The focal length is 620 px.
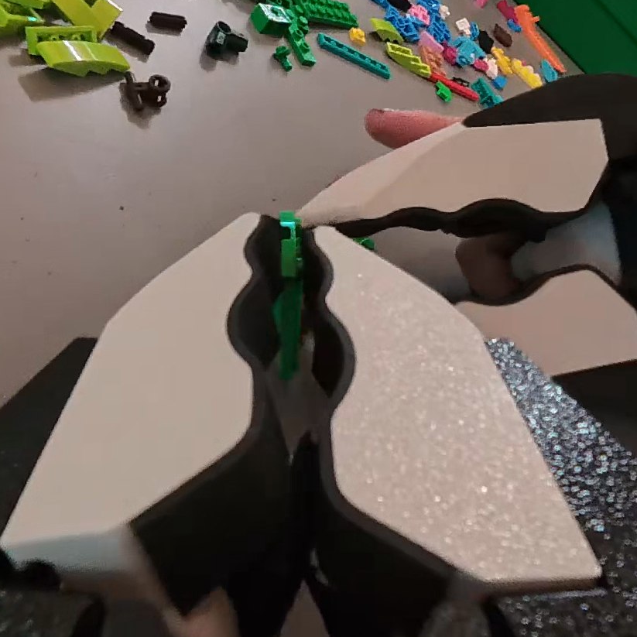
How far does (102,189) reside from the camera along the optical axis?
0.577 feet

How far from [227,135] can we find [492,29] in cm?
36.5

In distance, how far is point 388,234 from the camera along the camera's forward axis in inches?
10.26

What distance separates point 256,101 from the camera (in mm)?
246

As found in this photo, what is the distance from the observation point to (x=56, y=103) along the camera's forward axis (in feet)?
0.592

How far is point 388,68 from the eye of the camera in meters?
0.331

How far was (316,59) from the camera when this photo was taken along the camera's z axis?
0.294 meters

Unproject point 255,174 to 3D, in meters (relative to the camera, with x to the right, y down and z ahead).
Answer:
(-0.024, -0.054, 0.224)

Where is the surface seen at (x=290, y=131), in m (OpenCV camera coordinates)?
(-0.012, -0.077, 0.251)

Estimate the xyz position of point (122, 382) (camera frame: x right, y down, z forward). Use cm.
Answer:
(-2.7, 0.8, 8.5)

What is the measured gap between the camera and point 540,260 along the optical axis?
0.212 meters

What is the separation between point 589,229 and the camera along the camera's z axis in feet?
0.641

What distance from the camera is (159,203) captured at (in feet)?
0.616
